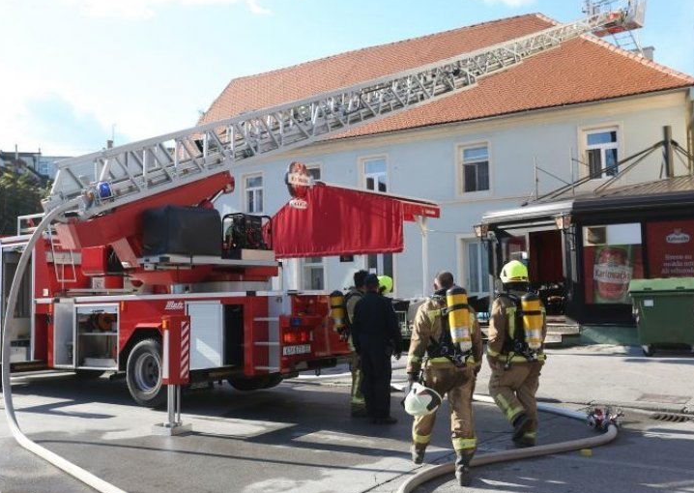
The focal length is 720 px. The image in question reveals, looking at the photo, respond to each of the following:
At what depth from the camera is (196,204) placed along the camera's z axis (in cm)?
993

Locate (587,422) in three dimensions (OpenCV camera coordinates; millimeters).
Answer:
(2544, 1868, 7672)

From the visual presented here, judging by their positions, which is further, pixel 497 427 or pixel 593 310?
pixel 593 310

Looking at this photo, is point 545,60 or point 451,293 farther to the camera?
point 545,60

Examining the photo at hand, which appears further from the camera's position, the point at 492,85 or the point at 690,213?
the point at 492,85

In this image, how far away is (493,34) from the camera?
24.8 meters

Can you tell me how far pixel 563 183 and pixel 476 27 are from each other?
8906 mm

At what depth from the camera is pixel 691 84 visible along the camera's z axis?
709 inches

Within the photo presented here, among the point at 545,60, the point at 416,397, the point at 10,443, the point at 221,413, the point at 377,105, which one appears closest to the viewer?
the point at 416,397

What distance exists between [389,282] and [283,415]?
80.2 inches

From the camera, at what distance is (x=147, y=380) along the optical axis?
932cm

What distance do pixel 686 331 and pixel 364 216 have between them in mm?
6841

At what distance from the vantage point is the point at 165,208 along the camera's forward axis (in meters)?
9.17

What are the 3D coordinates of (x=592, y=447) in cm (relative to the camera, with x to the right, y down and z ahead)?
(224, 184, 663)

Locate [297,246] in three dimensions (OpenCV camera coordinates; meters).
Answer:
(-1.20, 0.01, 17.53)

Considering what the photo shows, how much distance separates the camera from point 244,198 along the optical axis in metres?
26.2

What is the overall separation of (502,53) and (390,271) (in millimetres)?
8502

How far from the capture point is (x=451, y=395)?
18.9 feet

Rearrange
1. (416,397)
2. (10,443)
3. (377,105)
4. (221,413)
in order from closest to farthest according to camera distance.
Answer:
(416,397) < (10,443) < (221,413) < (377,105)

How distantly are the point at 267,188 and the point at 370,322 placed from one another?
709 inches

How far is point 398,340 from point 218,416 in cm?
254

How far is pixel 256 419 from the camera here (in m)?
8.55

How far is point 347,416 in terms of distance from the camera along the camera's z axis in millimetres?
8514
